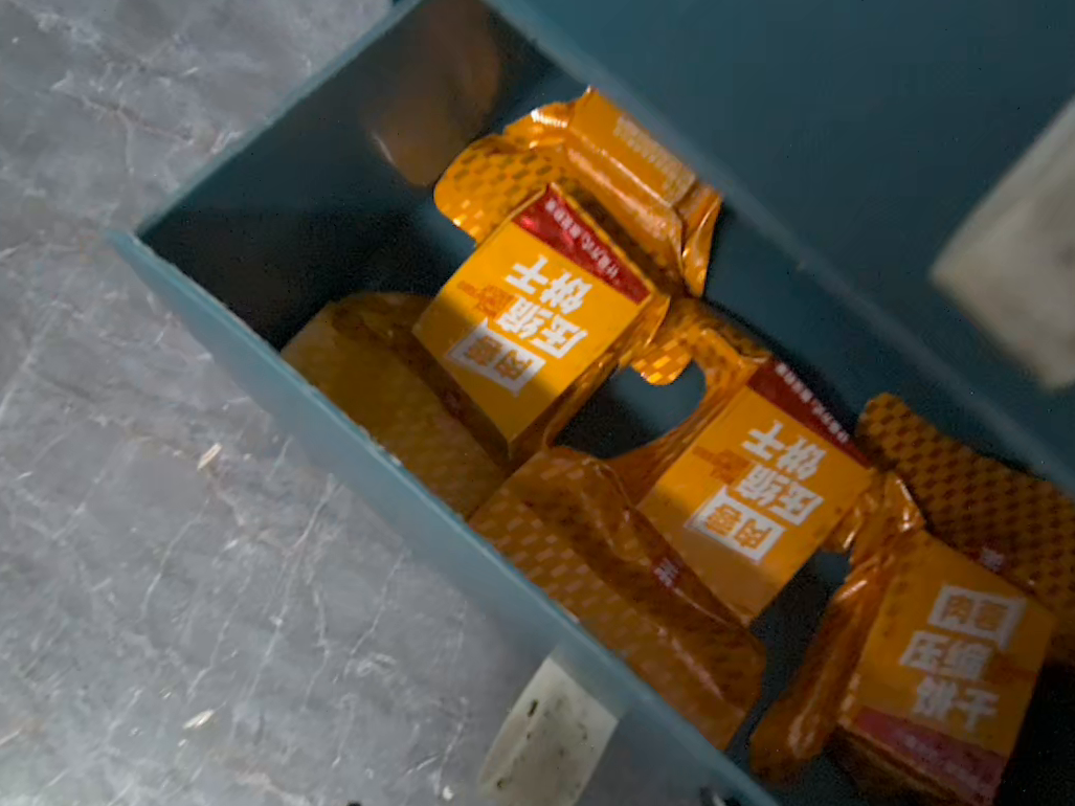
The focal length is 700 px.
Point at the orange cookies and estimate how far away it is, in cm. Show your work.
Position in the image: (539, 319)
Edge pixels: (460, 401), (610, 238)
Apparent span = sqrt((610 - 460)^2 + (401 - 238)^2) = 222 px
Actual span ≈ 4.9 cm
Depth = focal length * actual span / apparent span = 700 * 4.9 / 222 = 15.5 cm
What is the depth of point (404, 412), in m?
0.148
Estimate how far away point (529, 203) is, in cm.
16.1
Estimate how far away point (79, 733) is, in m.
0.148
